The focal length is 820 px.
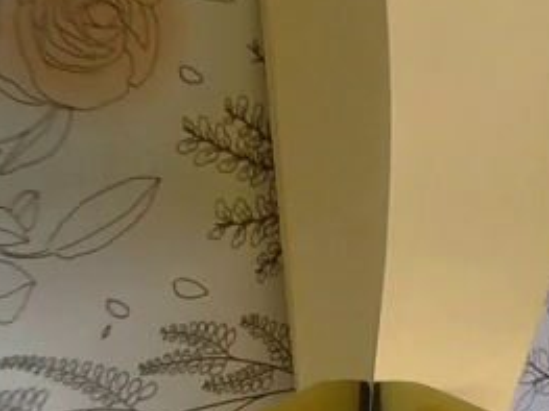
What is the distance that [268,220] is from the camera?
0.153 meters

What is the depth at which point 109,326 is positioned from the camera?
0.138 metres

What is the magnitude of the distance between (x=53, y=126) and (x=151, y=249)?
0.087 ft

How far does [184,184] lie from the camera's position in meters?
0.142

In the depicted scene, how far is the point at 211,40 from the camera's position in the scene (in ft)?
0.462

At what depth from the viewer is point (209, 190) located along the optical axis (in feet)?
0.475

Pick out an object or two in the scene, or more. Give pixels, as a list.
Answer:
- paper plane (451, 82)

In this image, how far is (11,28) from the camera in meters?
0.122

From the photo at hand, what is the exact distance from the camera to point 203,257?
0.146 metres

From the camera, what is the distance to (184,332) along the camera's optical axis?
5.75 inches

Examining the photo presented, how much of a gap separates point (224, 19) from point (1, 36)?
38 millimetres

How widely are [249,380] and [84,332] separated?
0.035 m

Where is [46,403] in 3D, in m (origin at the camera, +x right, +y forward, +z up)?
(-0.035, 0.134, -0.030)

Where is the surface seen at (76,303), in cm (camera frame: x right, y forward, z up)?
(-3.1, 13.4, -1.5)
